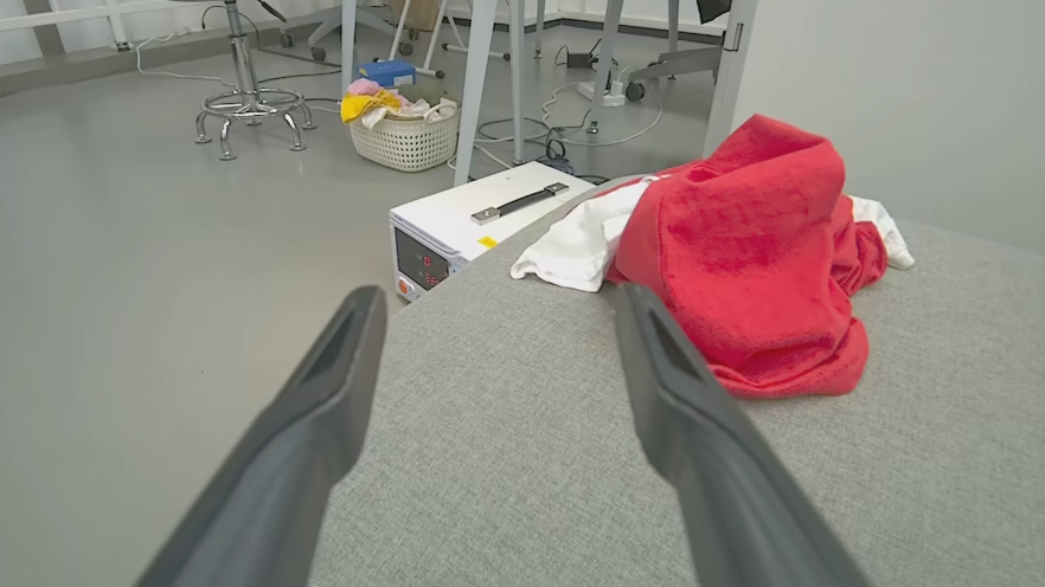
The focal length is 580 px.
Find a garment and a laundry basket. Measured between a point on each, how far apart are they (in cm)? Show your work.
Garment: pixel (747, 246), depth ≈ 28.8 cm
Laundry basket: pixel (410, 143), depth ≈ 144.8 cm
Difference across the image ≈ 41.8 cm
Depth difference = 144.8 - 28.8 = 116.0 cm
Distance = √(difference across the image² + depth difference²) = √(41.8² + 116.0²) = 123.3 cm
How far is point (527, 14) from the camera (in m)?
3.094
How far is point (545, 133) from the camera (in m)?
1.824
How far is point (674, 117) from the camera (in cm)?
197.2
